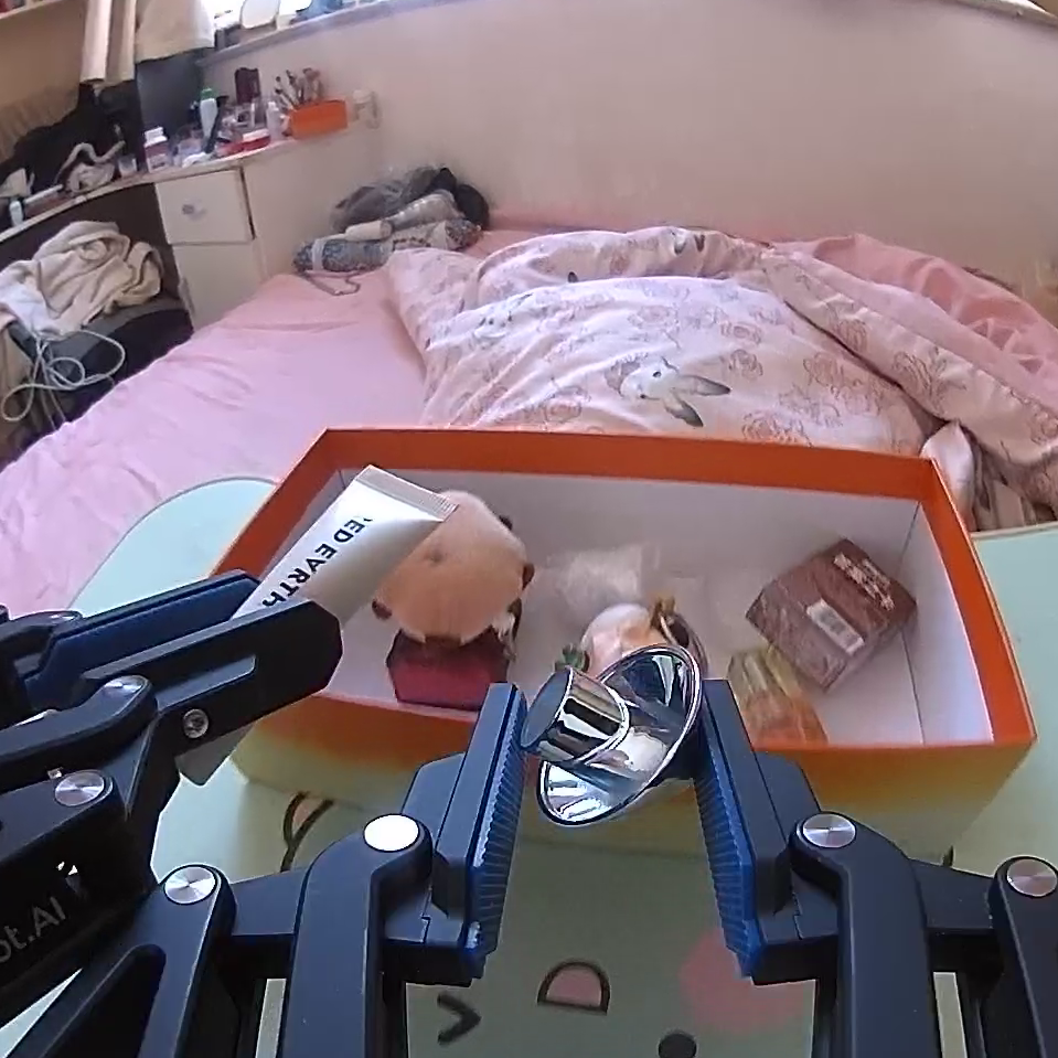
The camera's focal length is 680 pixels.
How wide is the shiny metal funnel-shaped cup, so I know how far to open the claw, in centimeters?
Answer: 2.7 cm
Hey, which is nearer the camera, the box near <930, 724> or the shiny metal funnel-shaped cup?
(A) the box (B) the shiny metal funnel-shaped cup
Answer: B
